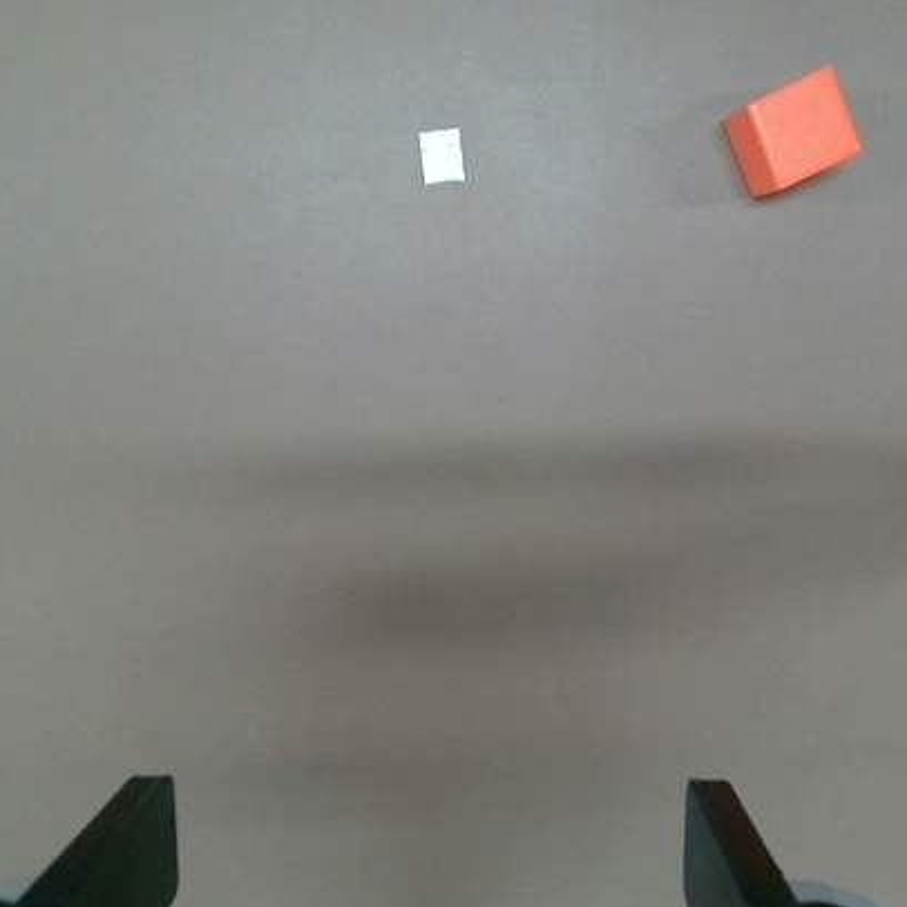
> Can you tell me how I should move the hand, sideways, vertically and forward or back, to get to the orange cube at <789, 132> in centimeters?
The move is 17.9 cm to the right, 22.3 cm up and 33.9 cm forward.
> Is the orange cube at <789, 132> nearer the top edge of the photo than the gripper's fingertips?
Yes.
